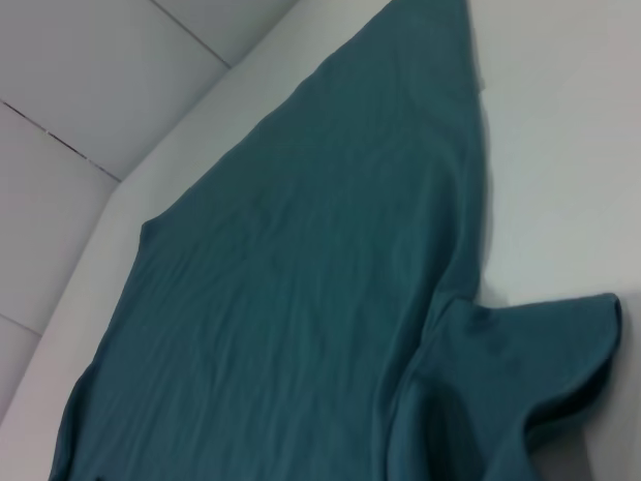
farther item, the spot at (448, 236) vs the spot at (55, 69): the spot at (55, 69)
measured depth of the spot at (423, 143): 41.0 centimetres
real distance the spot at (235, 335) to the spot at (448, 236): 20.2 centimetres
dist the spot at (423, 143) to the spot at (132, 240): 60.0 centimetres
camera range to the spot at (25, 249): 105.6 centimetres
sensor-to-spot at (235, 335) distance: 46.5 centimetres
